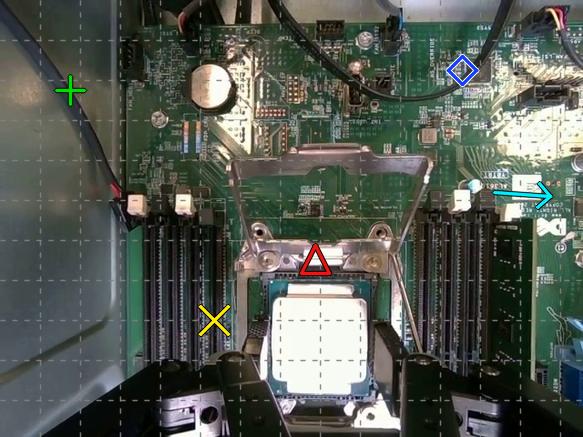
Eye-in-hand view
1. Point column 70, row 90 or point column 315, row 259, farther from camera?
point column 315, row 259
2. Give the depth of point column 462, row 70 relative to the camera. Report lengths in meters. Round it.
0.16
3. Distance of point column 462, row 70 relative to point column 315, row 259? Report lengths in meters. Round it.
0.11
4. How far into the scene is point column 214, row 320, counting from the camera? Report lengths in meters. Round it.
0.17
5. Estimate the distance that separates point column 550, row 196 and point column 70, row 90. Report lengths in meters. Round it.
0.20
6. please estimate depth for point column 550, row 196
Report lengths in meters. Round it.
0.16
